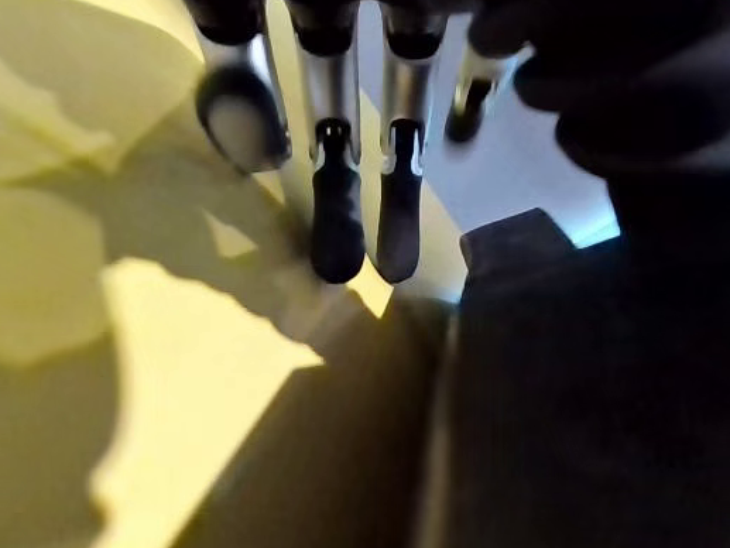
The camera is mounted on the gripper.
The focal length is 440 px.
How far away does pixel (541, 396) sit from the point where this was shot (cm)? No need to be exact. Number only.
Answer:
8
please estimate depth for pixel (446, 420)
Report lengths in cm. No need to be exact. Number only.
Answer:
9
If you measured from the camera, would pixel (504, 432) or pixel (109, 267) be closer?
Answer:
pixel (109, 267)
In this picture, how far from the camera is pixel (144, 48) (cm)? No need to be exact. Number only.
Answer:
8
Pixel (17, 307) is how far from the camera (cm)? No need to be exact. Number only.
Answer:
5
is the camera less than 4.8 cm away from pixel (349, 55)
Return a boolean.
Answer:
False
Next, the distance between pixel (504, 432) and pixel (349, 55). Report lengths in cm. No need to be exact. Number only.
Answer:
8
